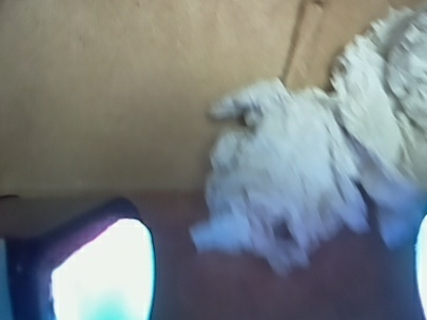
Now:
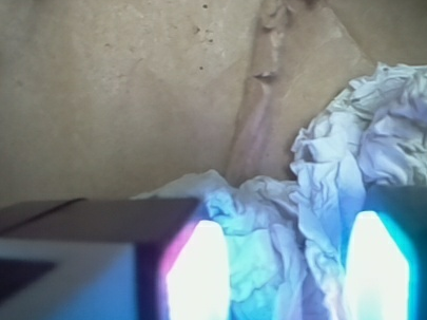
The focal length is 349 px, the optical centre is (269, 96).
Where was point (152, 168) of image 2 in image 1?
[232, 68]
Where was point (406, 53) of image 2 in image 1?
out of view
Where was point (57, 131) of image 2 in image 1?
[166, 39]
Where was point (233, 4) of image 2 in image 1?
out of view
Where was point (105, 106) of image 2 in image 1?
[200, 22]
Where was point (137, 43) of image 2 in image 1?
out of view
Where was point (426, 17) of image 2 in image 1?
out of view
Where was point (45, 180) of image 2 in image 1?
[158, 74]
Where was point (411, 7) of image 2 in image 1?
out of view
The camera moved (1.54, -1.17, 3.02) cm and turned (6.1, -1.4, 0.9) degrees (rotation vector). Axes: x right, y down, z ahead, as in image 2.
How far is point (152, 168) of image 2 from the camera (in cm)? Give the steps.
Same point in image 1: (232, 68)
Lens distortion: small
With the camera's turn undone = (232, 68) rotated by (-6.1, 1.4, -0.9) degrees = (241, 106)
Disparity in x = 241 - 152 = 89 px
Pixels from centre = 241 - 269 = -28 px
Depth = (focal length * move right - pixels from centre * move ahead) / disparity = (349 * 1.54 - (-28) * 3.02) / 89 = (537.46 - (-84.56)) / 89 = 622.02 / 89 = 7.0 cm
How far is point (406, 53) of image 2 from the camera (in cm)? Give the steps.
Same point in image 1: out of view, so can't triangulate
Depth by eye: about 8.0 cm
